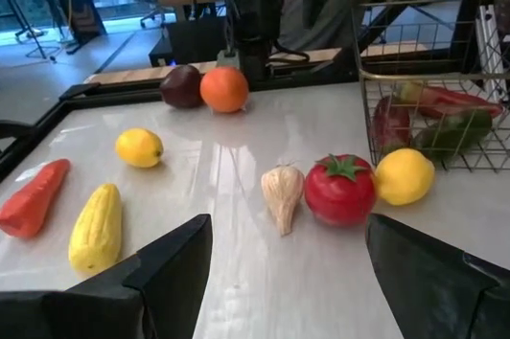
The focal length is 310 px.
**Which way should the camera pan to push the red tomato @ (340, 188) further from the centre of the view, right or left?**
left

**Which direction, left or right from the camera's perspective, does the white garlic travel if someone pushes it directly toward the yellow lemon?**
right

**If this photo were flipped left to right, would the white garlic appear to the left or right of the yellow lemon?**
right

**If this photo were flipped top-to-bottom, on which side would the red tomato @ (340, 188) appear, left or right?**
right

